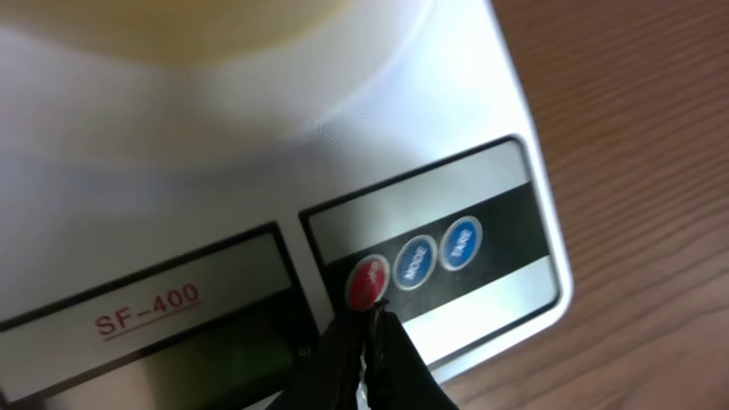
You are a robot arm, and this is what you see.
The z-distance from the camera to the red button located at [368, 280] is 0.098 m.
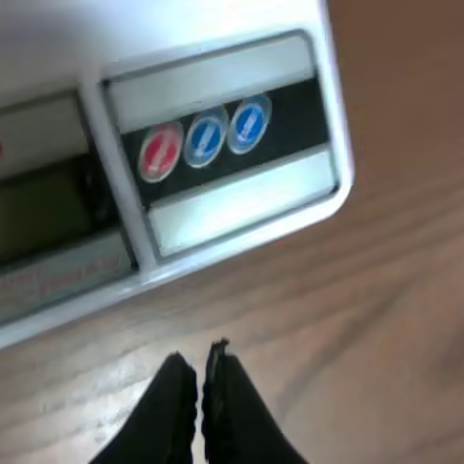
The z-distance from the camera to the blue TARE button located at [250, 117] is 0.128 m.
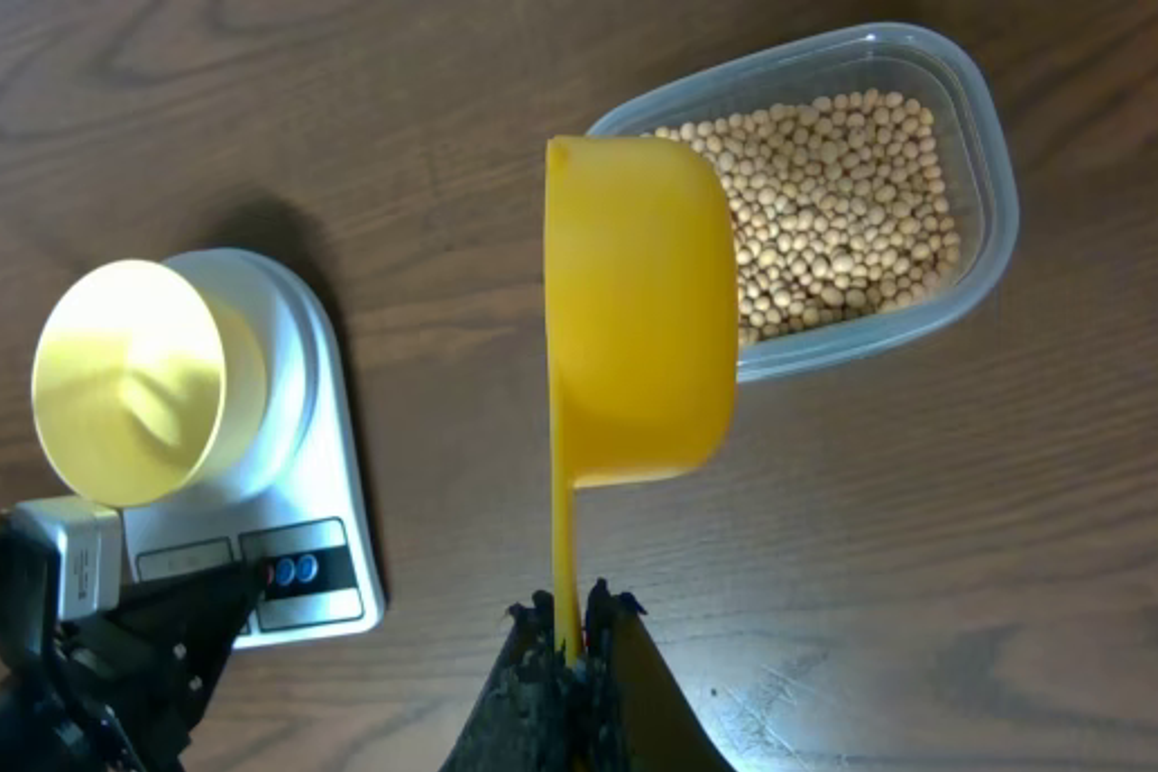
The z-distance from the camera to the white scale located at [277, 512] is 0.388 m.
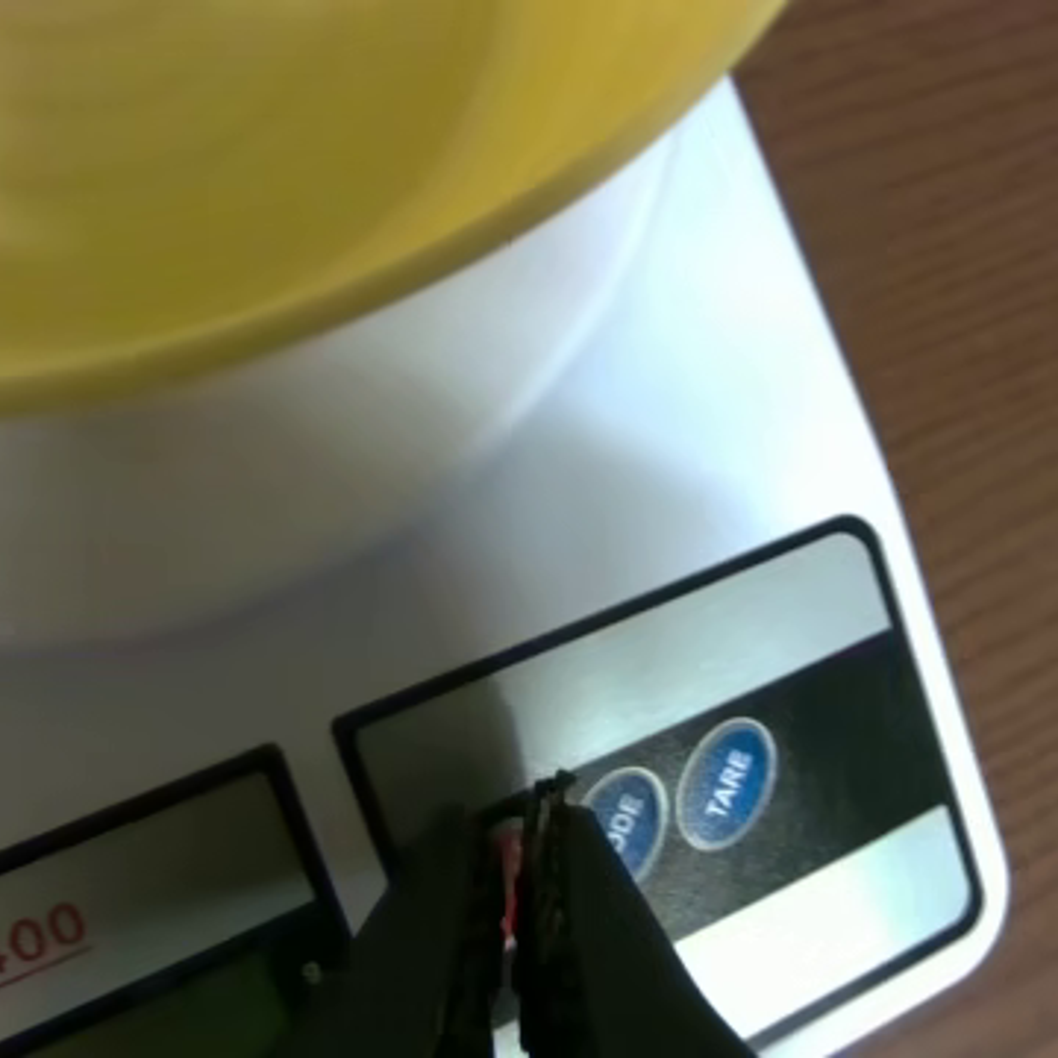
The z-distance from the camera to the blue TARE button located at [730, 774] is 0.110 m.
